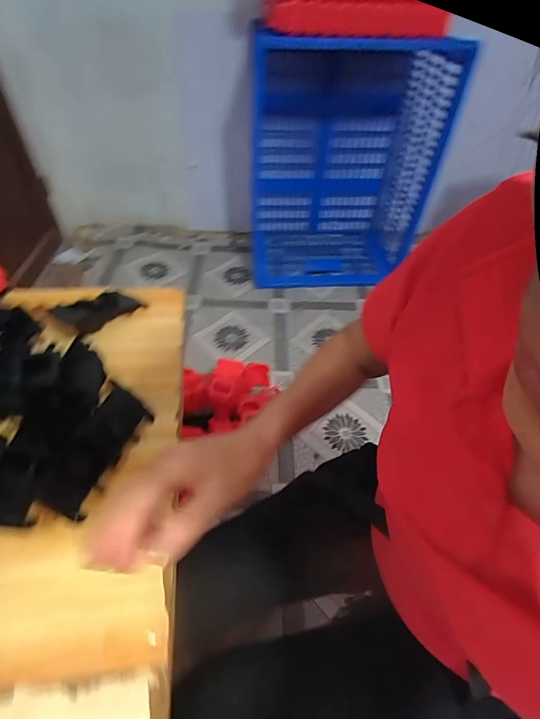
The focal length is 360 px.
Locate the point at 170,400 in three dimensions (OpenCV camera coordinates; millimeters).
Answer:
(-132, 54, 478)

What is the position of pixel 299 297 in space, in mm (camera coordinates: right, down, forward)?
(126, -263, 1536)

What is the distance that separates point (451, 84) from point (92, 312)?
1433 mm

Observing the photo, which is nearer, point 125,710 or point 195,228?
point 125,710

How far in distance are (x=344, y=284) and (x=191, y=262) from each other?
706mm

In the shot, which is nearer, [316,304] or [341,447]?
[341,447]

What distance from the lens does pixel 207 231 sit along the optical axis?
1.819 meters

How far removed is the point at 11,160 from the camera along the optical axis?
120.4 cm

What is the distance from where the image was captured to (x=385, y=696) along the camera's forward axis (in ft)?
1.241

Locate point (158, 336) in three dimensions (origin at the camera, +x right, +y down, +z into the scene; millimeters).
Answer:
(-170, -35, 552)

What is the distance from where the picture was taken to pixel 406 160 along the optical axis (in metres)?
1.478

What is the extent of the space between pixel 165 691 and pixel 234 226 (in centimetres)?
187.9

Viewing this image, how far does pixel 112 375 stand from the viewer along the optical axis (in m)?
0.478

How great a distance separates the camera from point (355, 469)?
54.9 centimetres

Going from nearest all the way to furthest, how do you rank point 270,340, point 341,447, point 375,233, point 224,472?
point 224,472, point 341,447, point 270,340, point 375,233

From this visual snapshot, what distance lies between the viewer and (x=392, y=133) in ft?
5.320

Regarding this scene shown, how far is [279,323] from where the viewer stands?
142.1cm

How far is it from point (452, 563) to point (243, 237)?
5.786 ft

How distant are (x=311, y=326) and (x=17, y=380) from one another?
1141 millimetres

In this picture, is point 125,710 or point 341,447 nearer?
point 125,710

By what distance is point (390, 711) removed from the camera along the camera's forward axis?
371 millimetres

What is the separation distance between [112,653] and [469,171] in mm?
1723

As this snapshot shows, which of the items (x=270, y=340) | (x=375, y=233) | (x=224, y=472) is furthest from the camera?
(x=375, y=233)
